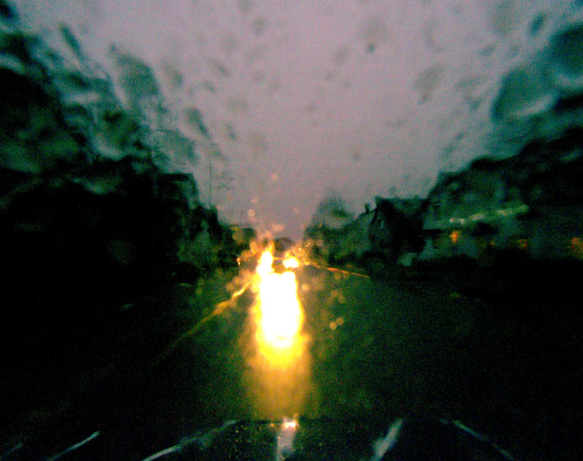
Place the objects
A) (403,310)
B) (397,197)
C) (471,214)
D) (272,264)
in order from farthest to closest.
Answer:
1. (397,197)
2. (471,214)
3. (272,264)
4. (403,310)

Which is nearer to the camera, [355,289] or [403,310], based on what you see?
[403,310]

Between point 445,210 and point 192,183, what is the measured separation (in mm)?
25172

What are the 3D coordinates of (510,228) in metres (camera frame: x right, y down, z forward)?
(14.79, -0.10, 22.06)

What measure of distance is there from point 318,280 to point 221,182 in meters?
8.73

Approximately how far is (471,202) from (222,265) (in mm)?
21134

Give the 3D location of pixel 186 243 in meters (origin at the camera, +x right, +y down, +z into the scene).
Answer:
(-9.93, 1.26, 30.45)

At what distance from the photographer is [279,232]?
2386 cm

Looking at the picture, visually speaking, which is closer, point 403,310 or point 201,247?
point 403,310

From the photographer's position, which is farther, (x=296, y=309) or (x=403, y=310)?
(x=296, y=309)

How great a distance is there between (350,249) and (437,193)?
3138 centimetres

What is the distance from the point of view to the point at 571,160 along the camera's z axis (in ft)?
26.2

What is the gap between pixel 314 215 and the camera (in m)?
45.6

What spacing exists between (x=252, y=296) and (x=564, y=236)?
18477mm

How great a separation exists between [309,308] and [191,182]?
2911 centimetres

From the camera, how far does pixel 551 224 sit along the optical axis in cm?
1912

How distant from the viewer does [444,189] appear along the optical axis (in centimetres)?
3025

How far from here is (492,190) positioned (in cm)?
2406

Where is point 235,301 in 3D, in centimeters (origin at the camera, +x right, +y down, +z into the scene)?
(-198, 251, 1121)

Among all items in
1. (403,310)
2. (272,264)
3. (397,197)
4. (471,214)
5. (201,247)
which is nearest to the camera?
(403,310)

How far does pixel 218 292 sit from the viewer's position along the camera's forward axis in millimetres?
13480

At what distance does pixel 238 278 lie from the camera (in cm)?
2077

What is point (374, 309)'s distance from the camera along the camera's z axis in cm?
816
